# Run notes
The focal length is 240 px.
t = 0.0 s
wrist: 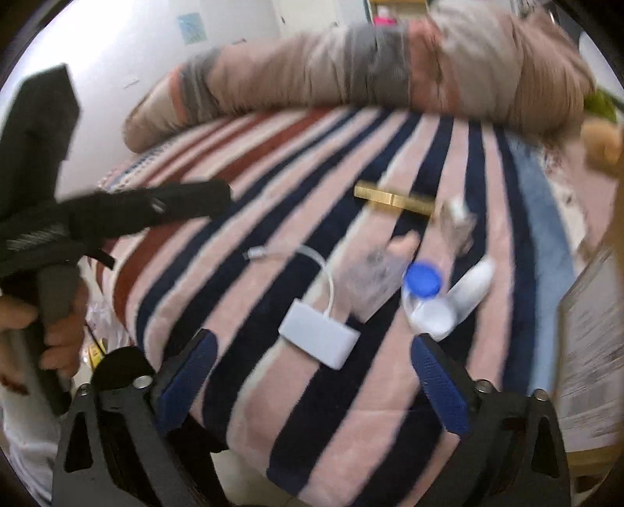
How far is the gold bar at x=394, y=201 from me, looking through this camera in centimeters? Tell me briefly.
Approximately 22.7 cm.
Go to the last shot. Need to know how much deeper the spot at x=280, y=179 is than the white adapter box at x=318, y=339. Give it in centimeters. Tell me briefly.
by 16.2 cm
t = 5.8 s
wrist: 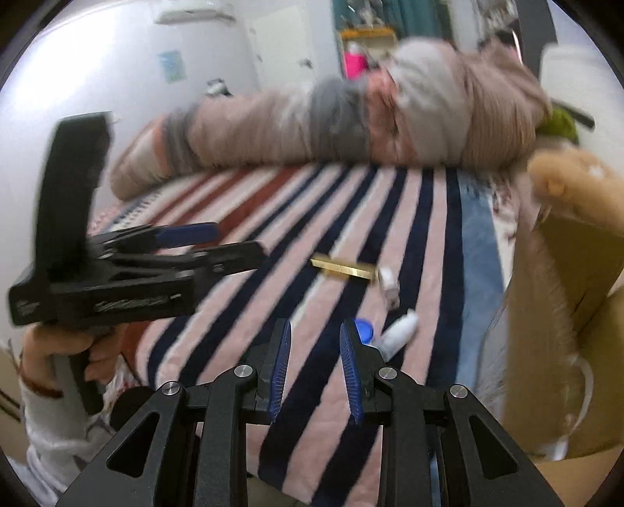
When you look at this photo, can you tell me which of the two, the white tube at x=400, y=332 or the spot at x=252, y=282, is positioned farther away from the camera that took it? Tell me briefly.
The more distant is the spot at x=252, y=282.
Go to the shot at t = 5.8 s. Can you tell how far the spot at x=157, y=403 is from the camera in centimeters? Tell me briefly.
About 5.5 cm.
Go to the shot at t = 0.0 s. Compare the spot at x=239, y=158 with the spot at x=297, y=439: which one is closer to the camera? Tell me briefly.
The nearer one is the spot at x=297, y=439.
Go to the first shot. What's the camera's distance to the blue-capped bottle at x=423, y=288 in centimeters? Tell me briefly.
16.0 cm or so.
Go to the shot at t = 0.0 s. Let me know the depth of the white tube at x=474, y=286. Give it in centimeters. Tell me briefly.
That's 15.0 cm.
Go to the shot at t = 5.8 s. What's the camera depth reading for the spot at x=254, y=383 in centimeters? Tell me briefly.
Depth: 7.5 cm.
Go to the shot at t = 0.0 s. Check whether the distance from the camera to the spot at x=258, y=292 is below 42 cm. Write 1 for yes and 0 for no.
1
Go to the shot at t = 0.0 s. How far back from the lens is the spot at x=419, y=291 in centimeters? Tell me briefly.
The spot at x=419, y=291 sits about 16.0 cm away.
